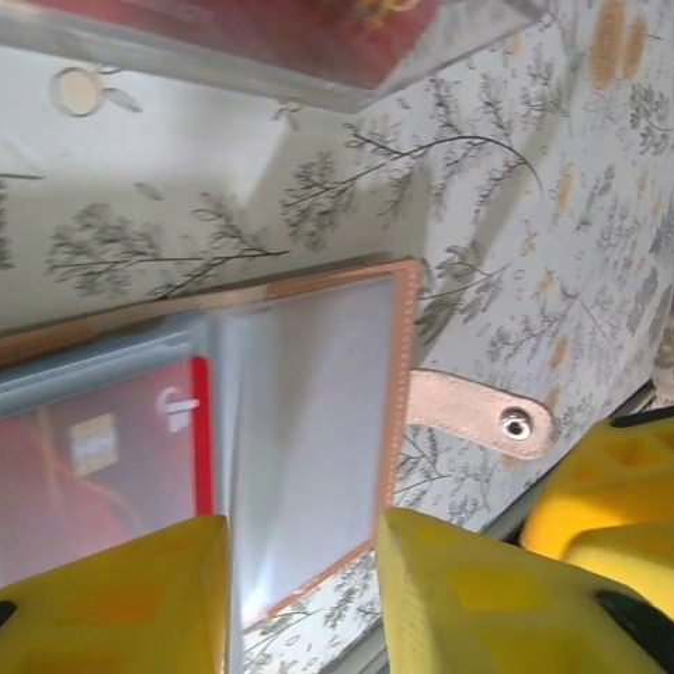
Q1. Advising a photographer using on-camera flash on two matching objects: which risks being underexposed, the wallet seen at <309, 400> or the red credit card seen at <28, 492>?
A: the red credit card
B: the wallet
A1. B

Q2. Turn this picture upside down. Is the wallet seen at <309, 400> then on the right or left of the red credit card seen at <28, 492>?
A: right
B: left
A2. B

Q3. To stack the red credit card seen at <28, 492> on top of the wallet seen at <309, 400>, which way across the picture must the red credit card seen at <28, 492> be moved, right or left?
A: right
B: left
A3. A

